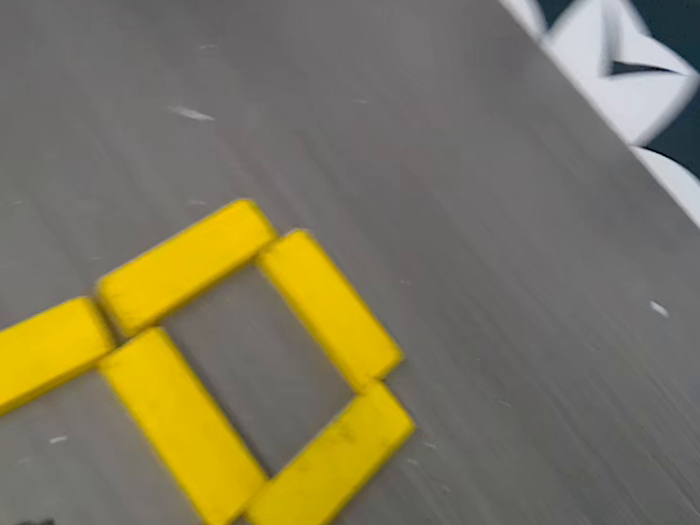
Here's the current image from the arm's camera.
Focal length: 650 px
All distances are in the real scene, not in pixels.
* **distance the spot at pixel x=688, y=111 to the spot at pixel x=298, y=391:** 39.7 cm.
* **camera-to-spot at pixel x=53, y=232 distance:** 34.5 cm.
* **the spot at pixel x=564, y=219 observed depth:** 46.2 cm.
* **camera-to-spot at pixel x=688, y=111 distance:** 51.4 cm.
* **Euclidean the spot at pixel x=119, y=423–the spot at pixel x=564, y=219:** 31.5 cm.
